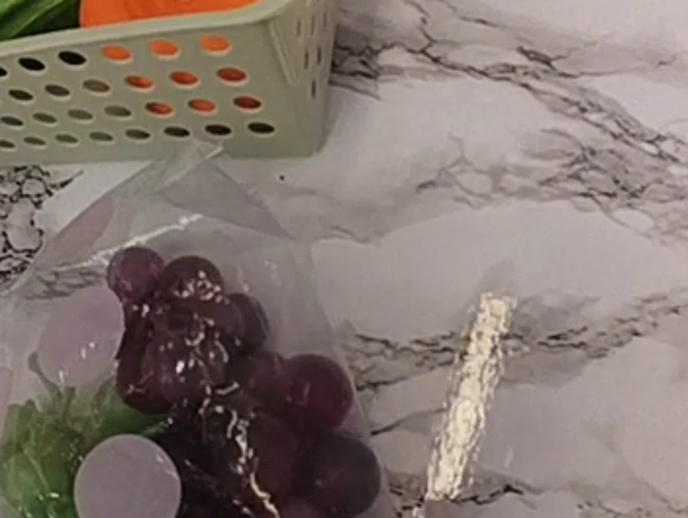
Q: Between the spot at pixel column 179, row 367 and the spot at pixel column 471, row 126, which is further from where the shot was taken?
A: spot at pixel column 471, row 126
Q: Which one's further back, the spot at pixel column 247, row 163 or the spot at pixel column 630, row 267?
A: spot at pixel column 247, row 163
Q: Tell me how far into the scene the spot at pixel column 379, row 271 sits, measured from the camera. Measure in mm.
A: 216
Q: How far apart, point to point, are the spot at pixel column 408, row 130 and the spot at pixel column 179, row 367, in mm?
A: 124
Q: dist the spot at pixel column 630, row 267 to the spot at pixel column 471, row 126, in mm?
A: 73
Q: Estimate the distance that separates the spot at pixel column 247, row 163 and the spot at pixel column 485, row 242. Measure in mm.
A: 88
